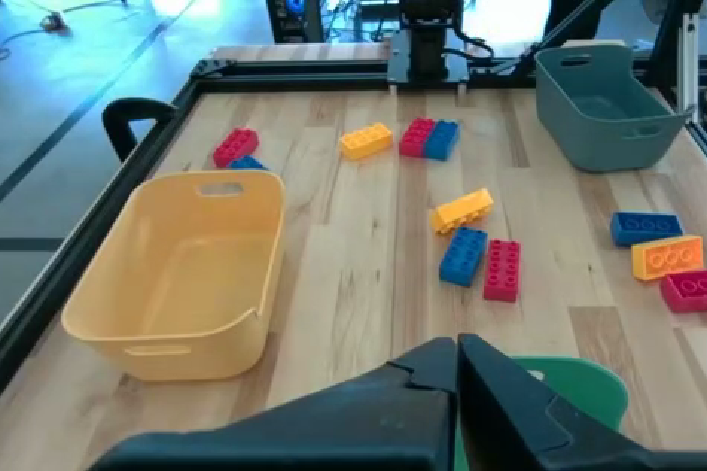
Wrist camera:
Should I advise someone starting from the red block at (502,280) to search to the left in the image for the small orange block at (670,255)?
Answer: no
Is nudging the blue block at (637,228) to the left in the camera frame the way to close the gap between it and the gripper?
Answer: yes
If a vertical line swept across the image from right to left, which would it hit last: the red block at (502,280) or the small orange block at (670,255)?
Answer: the red block
